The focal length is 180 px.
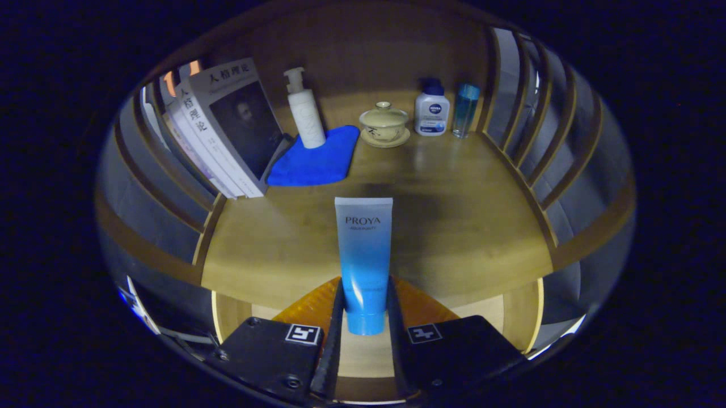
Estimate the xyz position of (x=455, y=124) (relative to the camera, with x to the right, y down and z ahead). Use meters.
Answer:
(0.167, -0.181, 0.289)

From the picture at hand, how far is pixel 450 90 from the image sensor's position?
23.6 cm

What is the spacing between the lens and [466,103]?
0.230 metres

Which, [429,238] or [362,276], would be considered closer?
[362,276]

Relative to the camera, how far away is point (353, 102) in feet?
0.888

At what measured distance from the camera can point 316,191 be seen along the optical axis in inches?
10.23

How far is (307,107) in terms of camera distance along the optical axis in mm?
243

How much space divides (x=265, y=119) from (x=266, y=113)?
0.018 meters

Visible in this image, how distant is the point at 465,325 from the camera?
0.059m

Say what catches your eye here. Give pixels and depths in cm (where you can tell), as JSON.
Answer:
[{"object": "blue tube", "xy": [363, 260], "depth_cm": 12.2}, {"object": "blue cloth", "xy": [315, 158], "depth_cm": 28.5}, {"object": "open drawer", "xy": [518, 317]}, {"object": "white pump bottle", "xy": [304, 110], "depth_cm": 24.5}, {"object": "blue glass", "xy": [465, 110]}, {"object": "wooden countertop", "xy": [465, 226], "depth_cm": 20.4}]

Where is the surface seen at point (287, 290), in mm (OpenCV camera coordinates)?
(-95, 114, 176)

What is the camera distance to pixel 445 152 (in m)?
0.288

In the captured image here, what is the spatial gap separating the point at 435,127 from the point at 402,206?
0.194 metres

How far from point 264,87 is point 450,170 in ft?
1.235

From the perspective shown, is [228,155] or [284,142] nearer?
[228,155]

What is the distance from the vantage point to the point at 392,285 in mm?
126

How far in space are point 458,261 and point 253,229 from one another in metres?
0.277

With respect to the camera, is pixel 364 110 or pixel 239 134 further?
pixel 364 110
